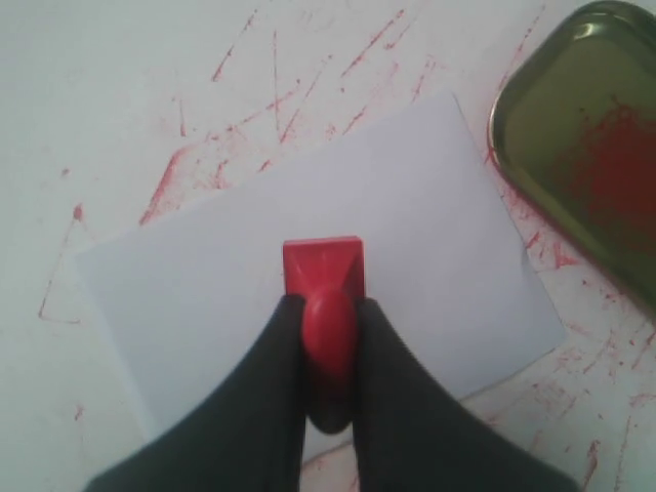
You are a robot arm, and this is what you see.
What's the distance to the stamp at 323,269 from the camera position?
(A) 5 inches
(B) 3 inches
A
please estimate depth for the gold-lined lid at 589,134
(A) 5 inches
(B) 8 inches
B
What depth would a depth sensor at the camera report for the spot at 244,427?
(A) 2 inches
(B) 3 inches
B
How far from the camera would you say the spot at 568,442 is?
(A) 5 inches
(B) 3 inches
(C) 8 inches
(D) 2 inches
C
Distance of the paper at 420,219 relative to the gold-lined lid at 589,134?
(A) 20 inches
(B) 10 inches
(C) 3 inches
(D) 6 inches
C
